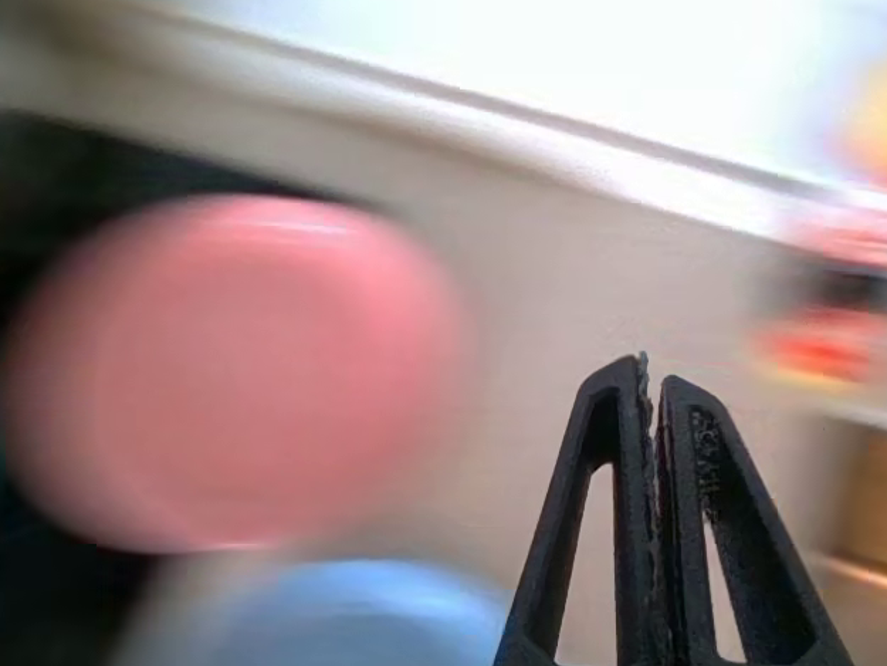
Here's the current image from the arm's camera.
<question>Measure the width of the pink plate at pixel (232, 350) from the image.
Options: 62 mm | 98 mm | 155 mm | 245 mm</question>
<answer>245 mm</answer>
